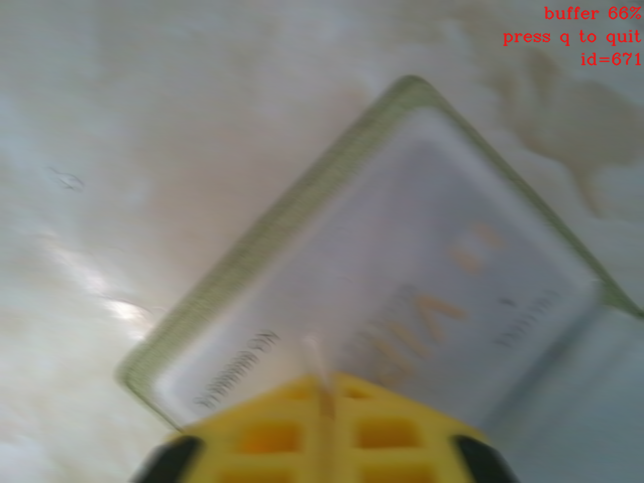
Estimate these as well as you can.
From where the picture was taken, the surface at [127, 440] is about 10.1 cm away.
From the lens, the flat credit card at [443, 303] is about 9.7 cm away.
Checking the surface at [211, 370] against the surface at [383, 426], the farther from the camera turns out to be the surface at [211, 370].
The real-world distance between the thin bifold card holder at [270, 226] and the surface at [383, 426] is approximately 5.2 cm.
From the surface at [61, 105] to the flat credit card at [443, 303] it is 10.4 cm.
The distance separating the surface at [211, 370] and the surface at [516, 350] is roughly 7.7 cm.
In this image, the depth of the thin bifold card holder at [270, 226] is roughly 9.9 cm.
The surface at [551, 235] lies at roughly 9.9 cm from the camera.
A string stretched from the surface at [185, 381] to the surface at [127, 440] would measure 2.2 cm.
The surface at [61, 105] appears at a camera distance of 9.5 cm.
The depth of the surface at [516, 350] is 9.8 cm.
